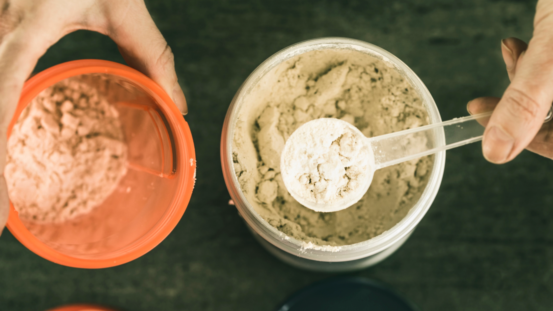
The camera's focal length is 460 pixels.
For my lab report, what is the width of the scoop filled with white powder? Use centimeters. Approximately 5 cm.
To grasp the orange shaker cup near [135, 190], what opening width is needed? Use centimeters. Approximately 10 cm.
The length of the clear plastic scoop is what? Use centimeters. Approximately 14 cm.
